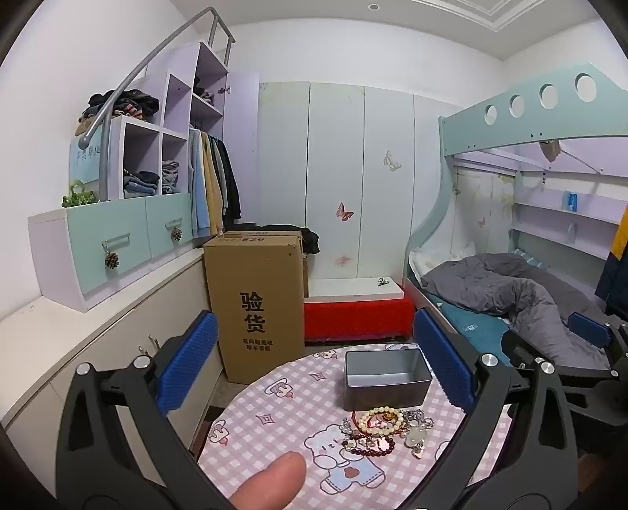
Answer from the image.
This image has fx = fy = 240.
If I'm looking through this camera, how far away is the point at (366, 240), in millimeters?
Estimated at 1745 millimeters.
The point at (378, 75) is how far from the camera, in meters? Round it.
Roughly 1.48 meters from the viewpoint.
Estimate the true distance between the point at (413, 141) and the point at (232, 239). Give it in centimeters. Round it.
Close to 142 centimeters.
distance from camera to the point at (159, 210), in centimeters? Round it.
That's 83 centimeters.
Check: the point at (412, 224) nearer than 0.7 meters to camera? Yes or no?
No
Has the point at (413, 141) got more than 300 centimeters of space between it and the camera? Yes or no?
No
